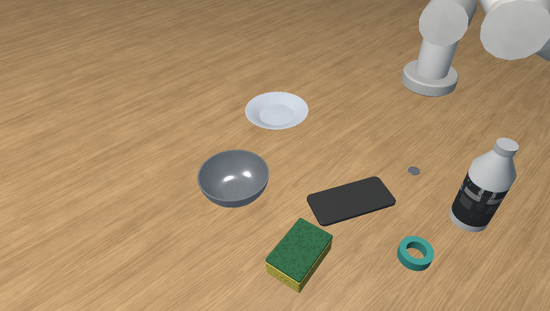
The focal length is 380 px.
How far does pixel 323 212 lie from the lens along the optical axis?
68.0 centimetres

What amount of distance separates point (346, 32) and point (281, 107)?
1.529 feet

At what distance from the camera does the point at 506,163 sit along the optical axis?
1.839 feet

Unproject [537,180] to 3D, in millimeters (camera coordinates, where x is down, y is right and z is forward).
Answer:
(49, 514, 737)

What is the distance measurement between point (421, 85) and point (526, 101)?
0.847 feet

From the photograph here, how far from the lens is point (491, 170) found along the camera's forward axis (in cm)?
56.9

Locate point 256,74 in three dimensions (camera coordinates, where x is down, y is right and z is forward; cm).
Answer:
(-22.4, -5.1, 104.5)

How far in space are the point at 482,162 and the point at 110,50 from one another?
1069 mm

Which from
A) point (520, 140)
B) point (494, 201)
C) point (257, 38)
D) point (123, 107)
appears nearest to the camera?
point (494, 201)

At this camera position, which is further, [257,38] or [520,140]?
[257,38]

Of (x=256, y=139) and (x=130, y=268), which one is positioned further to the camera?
(x=256, y=139)

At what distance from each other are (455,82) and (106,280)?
0.884 m

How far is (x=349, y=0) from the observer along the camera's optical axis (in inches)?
55.90

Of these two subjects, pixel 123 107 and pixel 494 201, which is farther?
pixel 123 107

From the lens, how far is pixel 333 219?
0.668m

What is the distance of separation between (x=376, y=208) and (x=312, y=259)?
17.8 cm

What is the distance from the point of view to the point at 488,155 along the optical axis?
1.889ft

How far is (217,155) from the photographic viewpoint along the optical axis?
73.4cm

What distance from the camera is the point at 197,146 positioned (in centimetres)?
83.2

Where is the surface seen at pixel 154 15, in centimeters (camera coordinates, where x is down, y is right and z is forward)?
(-50.2, -43.5, 135.2)

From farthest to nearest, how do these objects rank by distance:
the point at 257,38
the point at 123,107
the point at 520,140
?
the point at 257,38 > the point at 123,107 > the point at 520,140

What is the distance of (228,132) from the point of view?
34.02 inches

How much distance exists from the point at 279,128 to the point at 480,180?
1.360 feet
